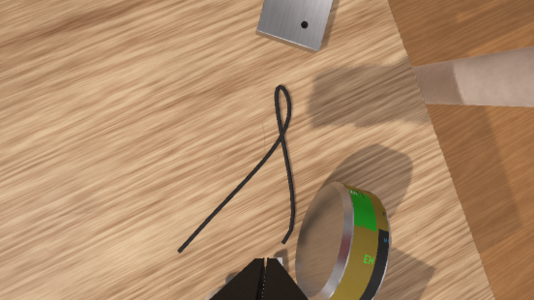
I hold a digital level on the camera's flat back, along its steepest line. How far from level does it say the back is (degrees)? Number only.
12
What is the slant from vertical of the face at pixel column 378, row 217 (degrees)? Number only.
38
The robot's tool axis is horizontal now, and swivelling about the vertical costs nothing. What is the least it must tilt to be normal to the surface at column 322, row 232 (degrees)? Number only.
0
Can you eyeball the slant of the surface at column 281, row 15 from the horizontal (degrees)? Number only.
0
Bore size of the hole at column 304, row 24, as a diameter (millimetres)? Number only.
6
